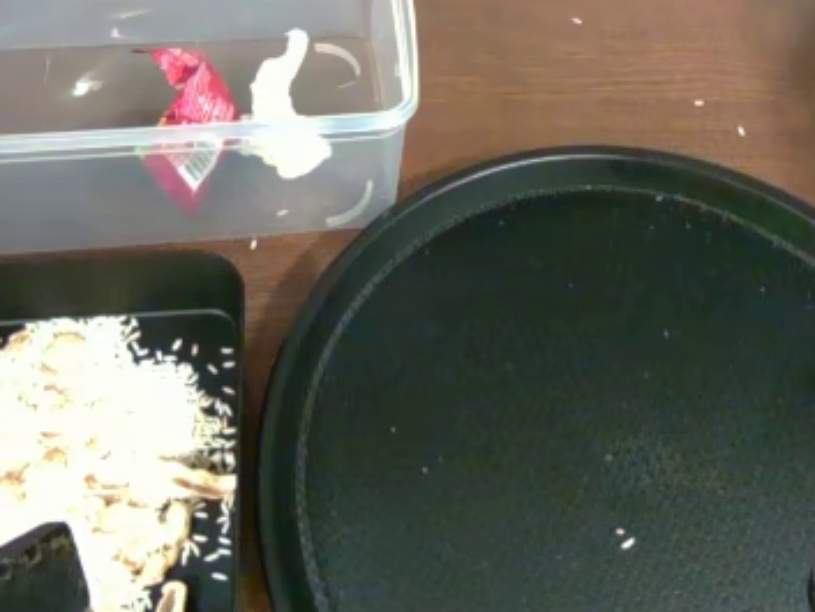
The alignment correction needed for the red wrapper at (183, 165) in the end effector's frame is 123 mm left and 25 mm down.
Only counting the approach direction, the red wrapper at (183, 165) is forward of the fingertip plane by 261 mm.
